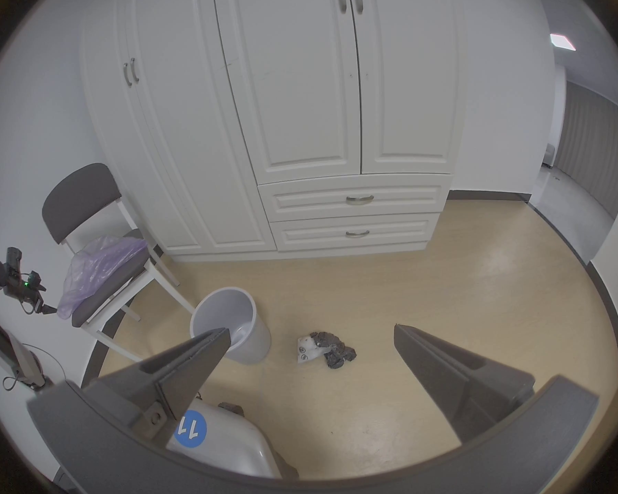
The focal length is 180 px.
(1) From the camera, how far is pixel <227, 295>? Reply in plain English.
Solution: It's about 59.1 cm away.
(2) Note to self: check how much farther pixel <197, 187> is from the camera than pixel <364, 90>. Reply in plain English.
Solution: by 25.2 cm
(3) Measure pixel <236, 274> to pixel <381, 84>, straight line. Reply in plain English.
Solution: Around 104.6 cm.
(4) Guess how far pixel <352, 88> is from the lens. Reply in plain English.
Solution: Approximately 41.9 cm.
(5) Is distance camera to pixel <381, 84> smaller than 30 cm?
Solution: No
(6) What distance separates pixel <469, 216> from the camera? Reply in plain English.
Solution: Somewhere near 105.2 cm.
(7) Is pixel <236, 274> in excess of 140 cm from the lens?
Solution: No
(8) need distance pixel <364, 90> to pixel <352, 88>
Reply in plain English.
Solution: Somewhere around 3.9 cm.
